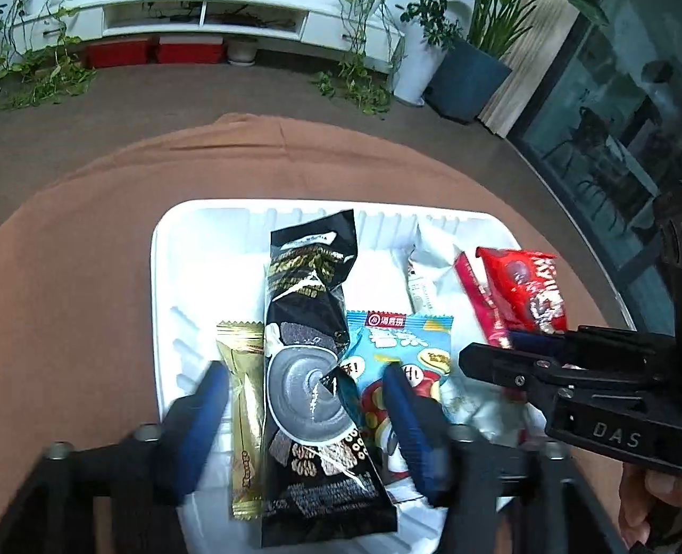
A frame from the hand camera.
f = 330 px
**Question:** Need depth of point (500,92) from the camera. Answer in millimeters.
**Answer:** Roughly 2148 millimeters.

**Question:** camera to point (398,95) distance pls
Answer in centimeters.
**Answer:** Roughly 193.7 centimeters.

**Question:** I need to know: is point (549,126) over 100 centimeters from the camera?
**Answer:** Yes

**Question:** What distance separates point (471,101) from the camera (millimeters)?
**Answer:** I'd estimate 2000 millimeters.

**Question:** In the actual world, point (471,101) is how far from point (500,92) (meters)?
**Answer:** Roughly 0.465 meters.

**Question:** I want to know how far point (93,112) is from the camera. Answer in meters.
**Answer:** The camera is 1.004 meters from point (93,112).

